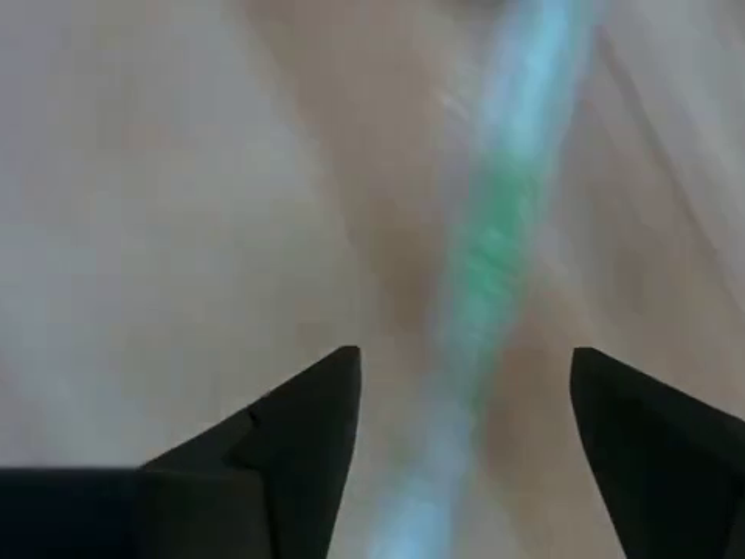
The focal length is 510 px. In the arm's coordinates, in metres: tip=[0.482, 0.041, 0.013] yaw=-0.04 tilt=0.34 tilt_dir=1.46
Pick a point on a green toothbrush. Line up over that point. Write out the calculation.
Green toothbrush: pixel (489, 256)
Where the gripper would land: (459, 353)
Offset right in the image: about 0.008 m
Offset up in the image: about 0.024 m
Image right, in the arm's axes = (cos(yaw), sin(yaw)) = (cos(-0.04), sin(-0.04)) = (0.999, -0.040)
Image up, in the arm's axes = (-sin(yaw), cos(yaw)) = (0.040, 0.999)
Move = offset right * image right + offset up * image up = 0.008 * (0.999, -0.040) + 0.024 * (0.040, 0.999) = (0.009, 0.024) m
New position = tip + move = (0.482, 0.041) + (0.009, 0.024) = (0.491, 0.065) m
Length of the move = sqrt(0.009^2 + 0.024^2) = 0.026 m
Lined up to begin with (within 0.02 m)? 0.026 >= 0.02, so no
